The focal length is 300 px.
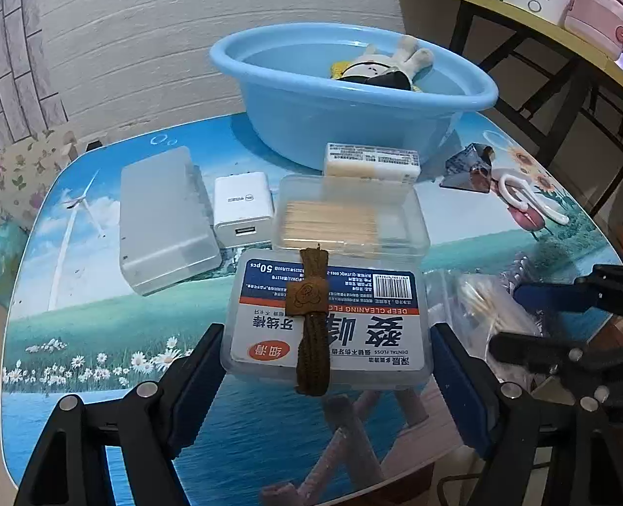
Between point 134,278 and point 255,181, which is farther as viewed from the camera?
point 255,181

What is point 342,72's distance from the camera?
0.306 meters

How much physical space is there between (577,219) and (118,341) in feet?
1.423

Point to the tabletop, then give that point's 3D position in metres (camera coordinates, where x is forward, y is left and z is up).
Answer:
(79, 311), at (0.157, 0.158, -0.040)

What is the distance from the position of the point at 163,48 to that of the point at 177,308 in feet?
2.254

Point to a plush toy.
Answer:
(384, 63)

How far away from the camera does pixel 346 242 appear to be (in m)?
0.189

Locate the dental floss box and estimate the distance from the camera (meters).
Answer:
(332, 317), 0.109 meters

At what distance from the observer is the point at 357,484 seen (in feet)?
0.362

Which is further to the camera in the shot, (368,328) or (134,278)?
(134,278)

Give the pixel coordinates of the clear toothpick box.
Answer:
[349, 218]

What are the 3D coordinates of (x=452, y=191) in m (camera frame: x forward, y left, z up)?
(0.245, -0.126, 0.055)

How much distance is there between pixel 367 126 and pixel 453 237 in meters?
0.104

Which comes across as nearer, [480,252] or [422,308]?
[422,308]

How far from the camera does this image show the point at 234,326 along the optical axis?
105 mm

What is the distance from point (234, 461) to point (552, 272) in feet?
0.858

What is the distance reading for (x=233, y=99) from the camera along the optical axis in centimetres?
70.8

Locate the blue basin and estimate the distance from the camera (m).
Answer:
(347,88), 0.143 m

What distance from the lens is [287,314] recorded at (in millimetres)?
107

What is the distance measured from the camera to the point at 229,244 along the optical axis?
0.617 ft

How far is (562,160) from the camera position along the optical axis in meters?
1.164

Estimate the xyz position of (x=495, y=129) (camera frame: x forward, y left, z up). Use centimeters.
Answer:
(34.9, -26.2, 17.7)
